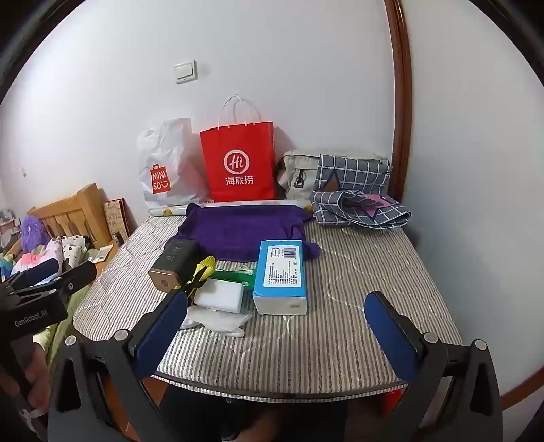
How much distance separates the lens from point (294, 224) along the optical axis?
0.533 metres

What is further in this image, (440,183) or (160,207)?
(160,207)

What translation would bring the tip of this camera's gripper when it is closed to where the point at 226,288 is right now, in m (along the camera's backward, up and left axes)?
(-0.215, -0.063, 0.087)

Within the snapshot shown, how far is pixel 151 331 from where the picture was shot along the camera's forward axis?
0.221 feet

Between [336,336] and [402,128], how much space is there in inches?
29.14

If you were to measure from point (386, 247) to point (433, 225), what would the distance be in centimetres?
22.1

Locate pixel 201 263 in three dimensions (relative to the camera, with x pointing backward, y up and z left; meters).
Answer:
(-0.355, -0.058, 0.134)

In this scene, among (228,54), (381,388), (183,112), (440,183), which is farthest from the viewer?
(183,112)

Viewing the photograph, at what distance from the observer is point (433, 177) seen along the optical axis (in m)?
0.510

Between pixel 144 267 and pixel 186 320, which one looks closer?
pixel 186 320

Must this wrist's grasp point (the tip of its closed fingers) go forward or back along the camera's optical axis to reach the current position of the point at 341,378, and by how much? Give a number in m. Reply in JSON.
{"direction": "forward", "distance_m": 0.123}

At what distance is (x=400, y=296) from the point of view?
366 mm

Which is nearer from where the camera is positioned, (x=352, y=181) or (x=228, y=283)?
(x=228, y=283)

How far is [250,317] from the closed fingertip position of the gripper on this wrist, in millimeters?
267

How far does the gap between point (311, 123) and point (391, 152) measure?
34.7cm

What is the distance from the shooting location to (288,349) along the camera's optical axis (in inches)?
12.05

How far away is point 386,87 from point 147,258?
1.000 meters

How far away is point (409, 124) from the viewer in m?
0.586

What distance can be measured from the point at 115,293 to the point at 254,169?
1.834 ft

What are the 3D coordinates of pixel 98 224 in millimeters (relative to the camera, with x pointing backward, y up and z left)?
(-822, 36, 958)

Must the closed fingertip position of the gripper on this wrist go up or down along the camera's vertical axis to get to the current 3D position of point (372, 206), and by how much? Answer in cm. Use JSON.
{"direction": "up", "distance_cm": 10.8}

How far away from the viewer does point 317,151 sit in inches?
25.12

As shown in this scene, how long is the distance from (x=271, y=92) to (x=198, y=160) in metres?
0.366

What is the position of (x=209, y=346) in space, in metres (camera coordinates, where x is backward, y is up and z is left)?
(-0.310, -0.199, 0.116)

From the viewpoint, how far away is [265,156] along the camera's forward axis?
638mm

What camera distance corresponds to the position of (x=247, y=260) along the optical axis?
0.487 metres

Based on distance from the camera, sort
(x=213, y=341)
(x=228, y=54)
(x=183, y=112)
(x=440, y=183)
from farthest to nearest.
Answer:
1. (x=183, y=112)
2. (x=228, y=54)
3. (x=440, y=183)
4. (x=213, y=341)
